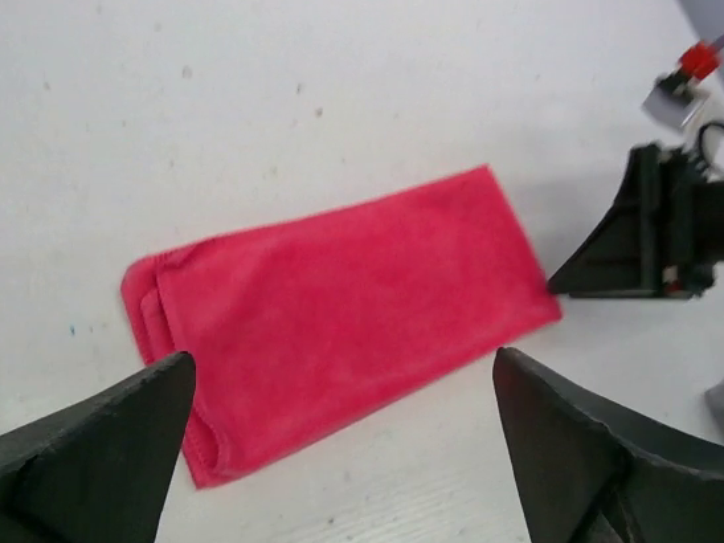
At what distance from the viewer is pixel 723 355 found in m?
0.483

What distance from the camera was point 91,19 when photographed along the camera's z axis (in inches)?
15.75

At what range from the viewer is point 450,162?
459 mm

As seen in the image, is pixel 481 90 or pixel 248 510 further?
pixel 481 90

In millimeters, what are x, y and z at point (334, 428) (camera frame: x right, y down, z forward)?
(-18, 104, 342)

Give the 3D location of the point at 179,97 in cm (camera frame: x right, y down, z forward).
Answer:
(-14.1, -13.4, 40.0)

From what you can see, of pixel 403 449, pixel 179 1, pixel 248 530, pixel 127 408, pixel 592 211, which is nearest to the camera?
pixel 127 408

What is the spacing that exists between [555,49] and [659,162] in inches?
10.83

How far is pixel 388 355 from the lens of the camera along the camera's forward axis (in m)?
0.367

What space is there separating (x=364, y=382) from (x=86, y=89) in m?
0.293

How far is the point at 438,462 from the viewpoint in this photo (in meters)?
0.366

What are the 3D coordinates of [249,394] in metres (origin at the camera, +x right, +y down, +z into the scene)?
(-0.072, 0.079, 0.332)

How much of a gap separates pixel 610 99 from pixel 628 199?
10.27 inches

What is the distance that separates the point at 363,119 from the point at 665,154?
23.5cm

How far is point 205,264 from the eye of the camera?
0.356 metres

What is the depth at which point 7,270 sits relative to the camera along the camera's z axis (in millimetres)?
325

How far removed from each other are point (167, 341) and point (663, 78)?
1.255ft

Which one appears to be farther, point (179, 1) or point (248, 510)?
point (179, 1)

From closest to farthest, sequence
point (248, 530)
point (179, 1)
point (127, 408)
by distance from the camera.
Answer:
point (127, 408) < point (248, 530) < point (179, 1)

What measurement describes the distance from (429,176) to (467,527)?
27.7 centimetres

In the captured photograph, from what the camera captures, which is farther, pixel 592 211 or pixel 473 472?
pixel 592 211

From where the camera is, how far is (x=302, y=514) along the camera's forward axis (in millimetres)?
328

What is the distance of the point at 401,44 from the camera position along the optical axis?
0.488 m
